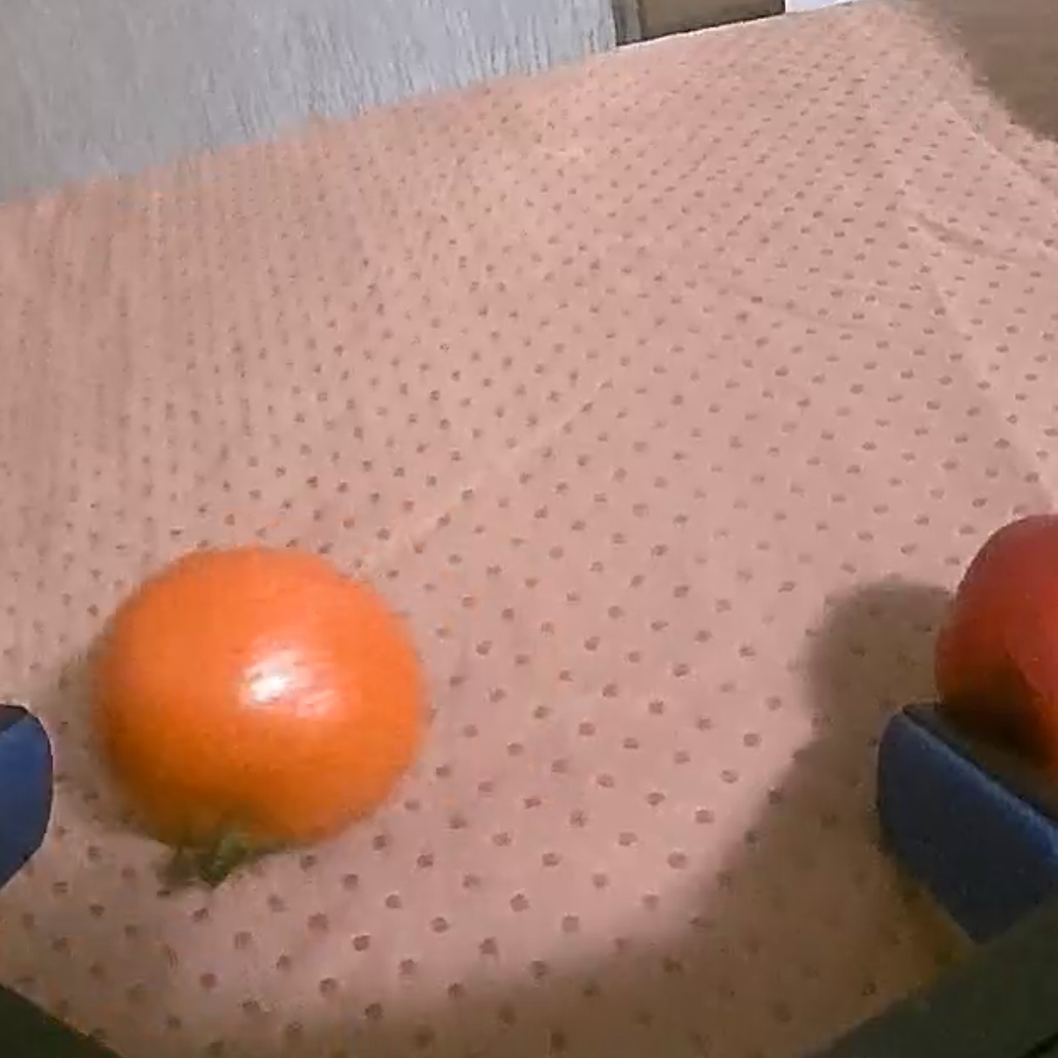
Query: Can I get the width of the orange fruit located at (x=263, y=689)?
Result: Somewhere near 40 mm.
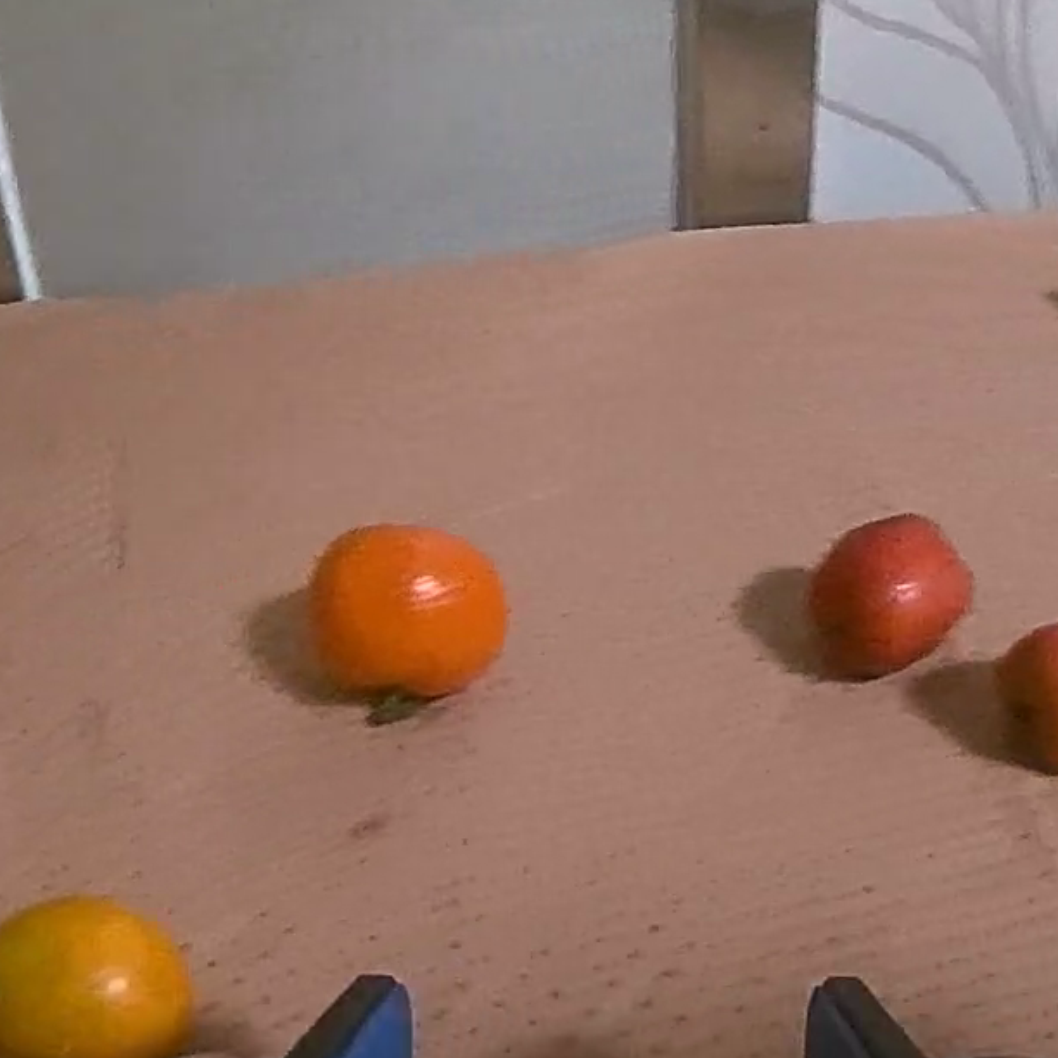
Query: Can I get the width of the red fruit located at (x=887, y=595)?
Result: Somewhere near 37 mm.
